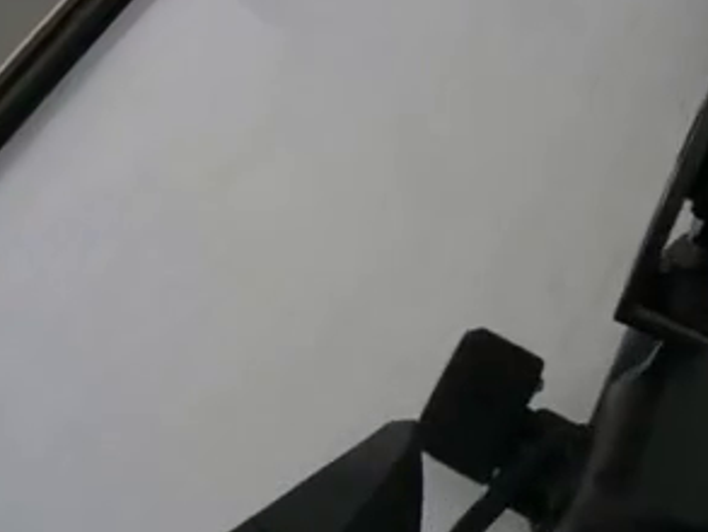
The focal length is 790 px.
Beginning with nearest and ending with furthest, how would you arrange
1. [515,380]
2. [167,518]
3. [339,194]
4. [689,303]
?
1. [689,303]
2. [515,380]
3. [167,518]
4. [339,194]

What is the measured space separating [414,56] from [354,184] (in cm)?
9.8

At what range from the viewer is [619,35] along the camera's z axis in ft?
1.65

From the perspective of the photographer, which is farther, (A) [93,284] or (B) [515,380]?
(A) [93,284]

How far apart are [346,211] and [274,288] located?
0.06m

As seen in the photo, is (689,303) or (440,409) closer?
(689,303)

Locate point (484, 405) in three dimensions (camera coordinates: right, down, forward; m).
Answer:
(0.060, 0.063, 0.349)

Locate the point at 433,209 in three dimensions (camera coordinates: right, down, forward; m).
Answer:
(0.049, -0.034, 0.475)

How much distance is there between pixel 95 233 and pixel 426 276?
198 mm

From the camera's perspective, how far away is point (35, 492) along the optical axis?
45.0 centimetres

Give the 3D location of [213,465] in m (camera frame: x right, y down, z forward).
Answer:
(-0.073, 0.108, 0.439)

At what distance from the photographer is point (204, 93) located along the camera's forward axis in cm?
52.8

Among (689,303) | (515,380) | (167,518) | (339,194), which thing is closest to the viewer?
(689,303)

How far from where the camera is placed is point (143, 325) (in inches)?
18.73

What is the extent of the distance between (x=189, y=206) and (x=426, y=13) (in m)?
0.20

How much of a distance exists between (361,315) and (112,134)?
19.7cm

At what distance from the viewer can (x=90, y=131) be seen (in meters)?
0.53

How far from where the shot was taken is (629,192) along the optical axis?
18.09 inches

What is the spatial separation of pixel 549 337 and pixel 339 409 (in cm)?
12.5

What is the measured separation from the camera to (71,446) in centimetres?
45.6

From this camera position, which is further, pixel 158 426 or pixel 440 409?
pixel 158 426

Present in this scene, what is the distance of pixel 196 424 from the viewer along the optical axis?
1.475 feet

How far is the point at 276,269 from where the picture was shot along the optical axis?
0.48 metres
